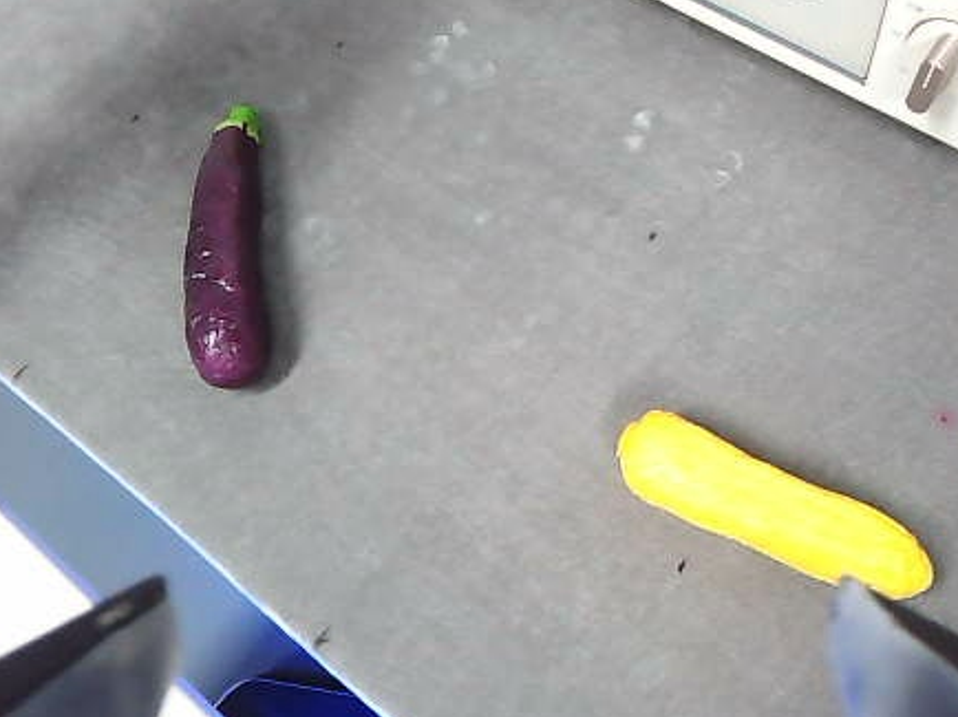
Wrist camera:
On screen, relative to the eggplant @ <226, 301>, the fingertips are lower.
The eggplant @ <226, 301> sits 36.4 cm from the gripper's fingertips.
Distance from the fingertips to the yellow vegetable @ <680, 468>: 28.2 cm.
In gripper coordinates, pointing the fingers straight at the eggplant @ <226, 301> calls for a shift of 12.9 cm to the left and 4.9 cm down.
